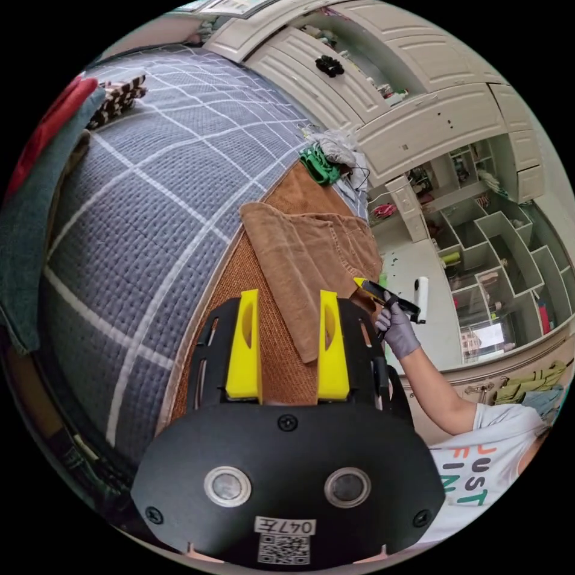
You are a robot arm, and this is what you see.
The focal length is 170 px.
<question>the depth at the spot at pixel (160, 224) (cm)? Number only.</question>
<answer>24.7</answer>
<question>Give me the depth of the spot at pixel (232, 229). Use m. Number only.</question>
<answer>0.362</answer>
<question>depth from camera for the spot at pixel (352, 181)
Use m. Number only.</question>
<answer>1.328</answer>
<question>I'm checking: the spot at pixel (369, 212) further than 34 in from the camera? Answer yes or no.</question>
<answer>Yes</answer>
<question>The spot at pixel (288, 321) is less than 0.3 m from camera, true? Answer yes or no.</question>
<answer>No</answer>
